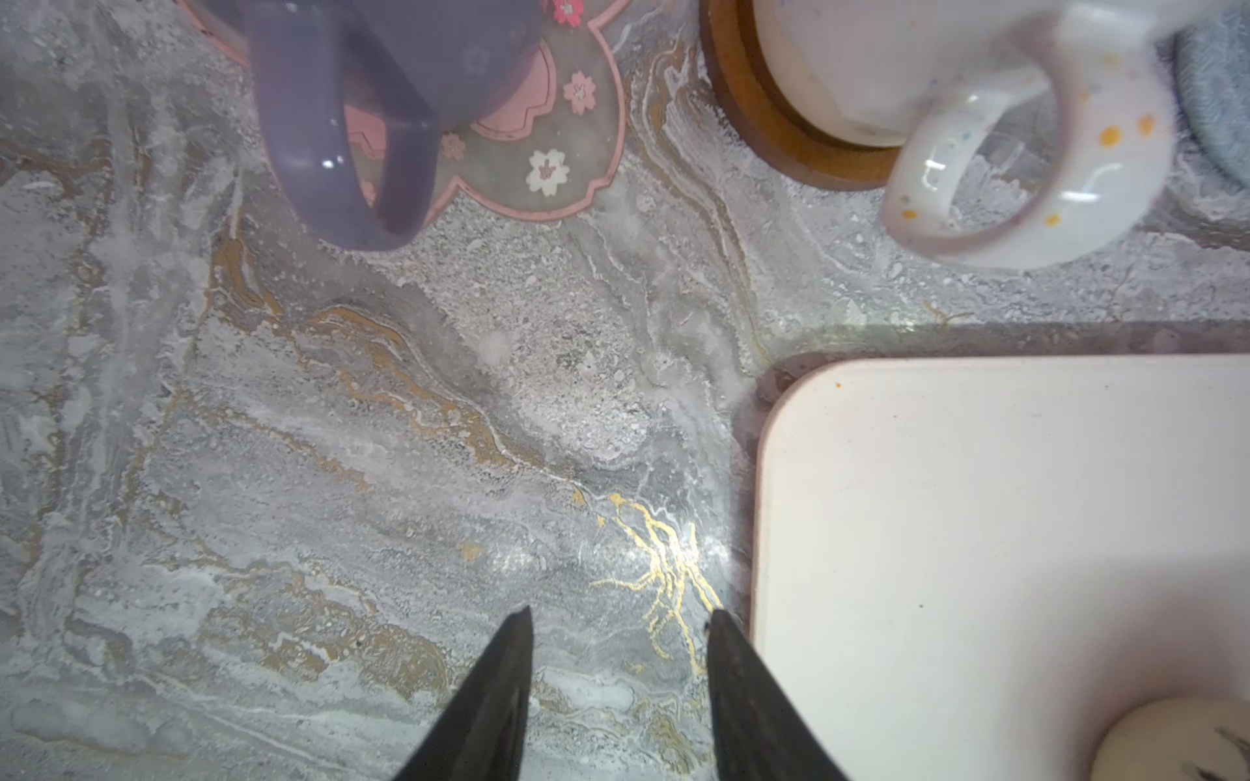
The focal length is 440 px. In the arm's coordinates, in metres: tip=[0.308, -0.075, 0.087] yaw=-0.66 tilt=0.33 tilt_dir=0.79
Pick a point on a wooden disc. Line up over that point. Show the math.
Wooden disc: pixel (831, 164)
Going straight down, the gripper lands at: (607, 494)
Offset right in the image ≈ 0.075 m
Offset up in the image ≈ 0.111 m
Image right, in the arm's axes = (cos(yaw), sin(yaw)) = (cos(-0.66), sin(-0.66)) = (0.790, -0.613)
Image up, in the arm's axes = (-sin(yaw), cos(yaw)) = (0.613, 0.790)
Move = offset right × image right + offset up × image up = 0.075 × (0.790, -0.613) + 0.111 × (0.613, 0.790) = (0.127, 0.042) m
New position = tip + move = (0.308, -0.075) + (0.127, 0.042) = (0.435, -0.033) m
Distance to move = √(0.127² + 0.042²) = 0.134 m
Lined up before moving (within 0.02 m)? 0.134 ≥ 0.02, so no
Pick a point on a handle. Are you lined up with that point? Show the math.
Handle: pixel (301, 34)
Going straight down, the gripper lands at: (607, 494)
Offset right in the image ≈ -0.053 m
Offset up in the image ≈ 0.108 m
Image right, in the arm's axes = (cos(yaw), sin(yaw)) = (cos(-0.66), sin(-0.66)) = (0.790, -0.613)
Image up, in the arm's axes = (-sin(yaw), cos(yaw)) = (0.613, 0.790)
Move = offset right × image right + offset up × image up = -0.053 × (0.790, -0.613) + 0.108 × (0.613, 0.790) = (0.024, 0.118) m
New position = tip + move = (0.308, -0.075) + (0.024, 0.118) = (0.332, 0.043) m
Distance to move = √(0.024² + 0.118²) = 0.120 m
Lined up (within 0.02 m)? 0.120 ≥ 0.02, so no
